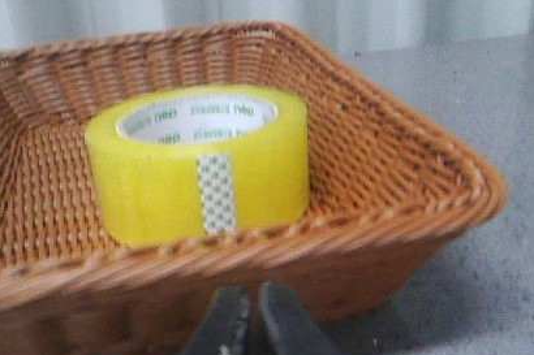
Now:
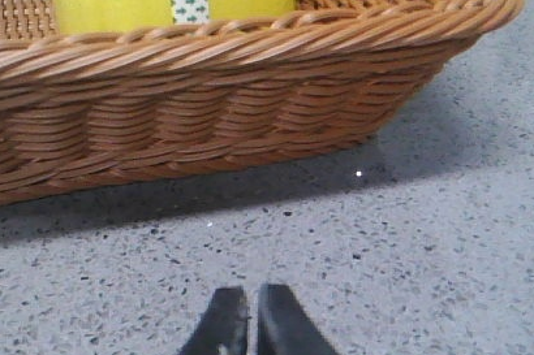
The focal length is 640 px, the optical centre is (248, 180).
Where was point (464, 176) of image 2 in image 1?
[472, 341]
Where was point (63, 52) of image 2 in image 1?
[113, 266]
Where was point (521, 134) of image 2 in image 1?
[523, 296]
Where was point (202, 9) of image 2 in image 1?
[227, 193]
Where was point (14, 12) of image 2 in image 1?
[59, 186]
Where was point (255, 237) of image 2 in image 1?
out of view
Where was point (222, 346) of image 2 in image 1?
on the gripper
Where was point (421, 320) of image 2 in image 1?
out of view
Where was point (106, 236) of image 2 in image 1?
out of view
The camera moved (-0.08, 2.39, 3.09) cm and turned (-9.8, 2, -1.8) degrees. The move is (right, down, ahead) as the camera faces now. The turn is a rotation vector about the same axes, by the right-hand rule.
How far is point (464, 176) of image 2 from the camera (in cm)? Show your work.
Same point in image 1: (472, 341)
Lens distortion: small
Without the rotation = (472, 341) rotated by (9.8, -2, 1.8) degrees = (438, 233)
Shift in y = 233 - 176 = 57 px
Pixels from centre = 233 - 180 = 53 px
Depth = (focal length × move down - pixels from centre × move ahead) / shift = (640 × 2.39 - 53 × 3.09) / 57 = (1529.6 - 163.77) / 57 = 1365.83 / 57 = 24.0 cm
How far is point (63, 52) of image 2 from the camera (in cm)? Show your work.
Same point in image 1: (113, 266)
Lens distortion: small
Without the rotation = (113, 266) rotated by (9.8, -2, 1.8) degrees = (90, 152)
Shift in y = 152 - 52 = 100 px
Pixels from centre = 152 - 180 = -28 px
Depth = (focal length × move down - pixels from centre × move ahead) / shift = (640 × 2.39 - (-28) × 3.09) / 100 = (1529.6 - (-86.52)) / 100 = 1616.12 / 100 = 16.2 cm
